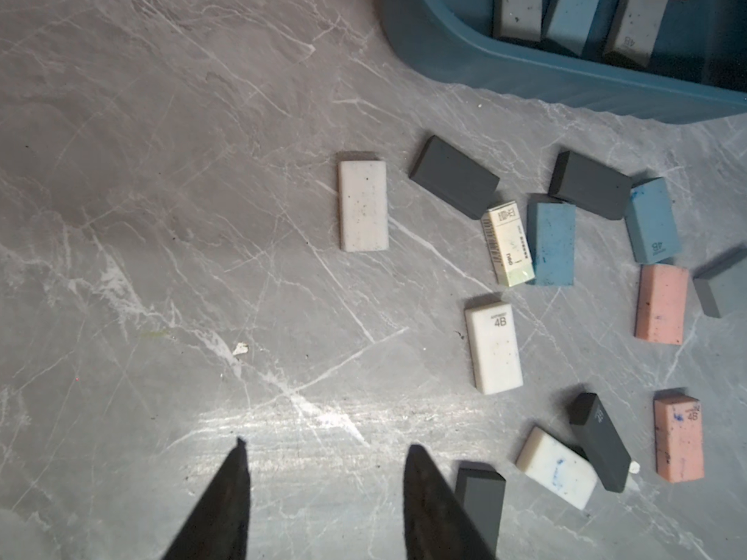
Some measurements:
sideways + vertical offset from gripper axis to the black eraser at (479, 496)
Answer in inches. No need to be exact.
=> It's 3 inches to the right and 5 inches down in the gripper's frame.
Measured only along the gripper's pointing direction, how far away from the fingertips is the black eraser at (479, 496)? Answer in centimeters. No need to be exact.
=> 8 centimeters from the fingertips.
